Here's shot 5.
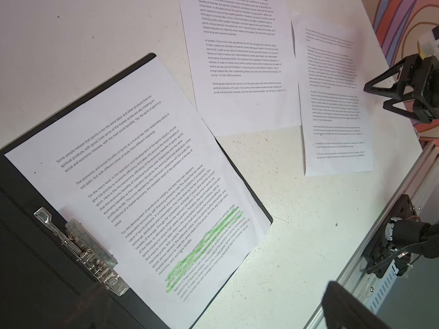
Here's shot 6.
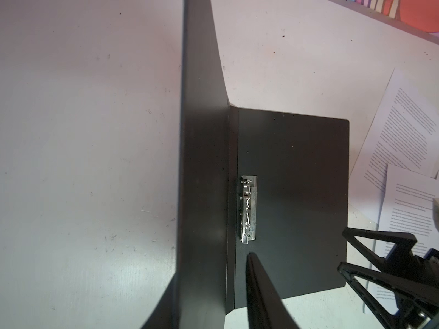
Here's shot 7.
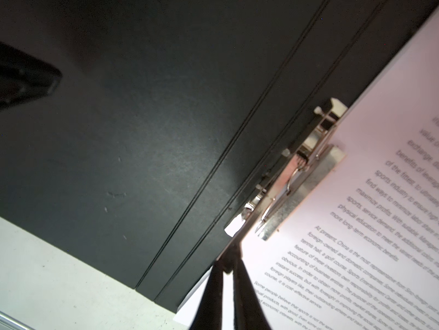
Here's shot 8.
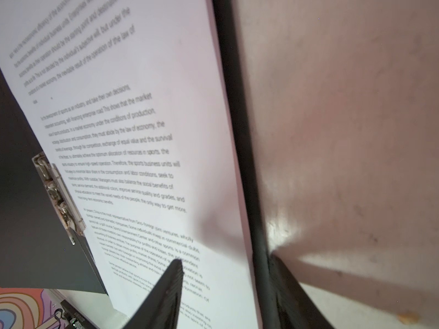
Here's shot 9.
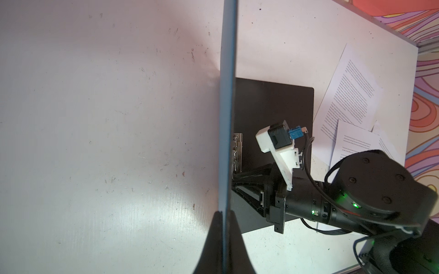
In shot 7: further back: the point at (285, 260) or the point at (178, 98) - the point at (285, 260)
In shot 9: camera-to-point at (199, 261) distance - 61mm
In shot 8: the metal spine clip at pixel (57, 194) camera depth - 194mm
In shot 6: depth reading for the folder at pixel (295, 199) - 329mm
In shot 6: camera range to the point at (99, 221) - 244mm
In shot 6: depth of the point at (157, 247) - 266mm
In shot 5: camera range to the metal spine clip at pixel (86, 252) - 244mm
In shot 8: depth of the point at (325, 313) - 90mm
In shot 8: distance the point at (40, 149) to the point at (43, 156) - 7mm
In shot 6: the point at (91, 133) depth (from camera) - 239mm
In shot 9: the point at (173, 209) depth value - 273mm
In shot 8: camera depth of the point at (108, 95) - 98mm
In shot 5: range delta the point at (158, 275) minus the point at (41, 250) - 50mm
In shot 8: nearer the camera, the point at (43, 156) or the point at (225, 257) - the point at (225, 257)
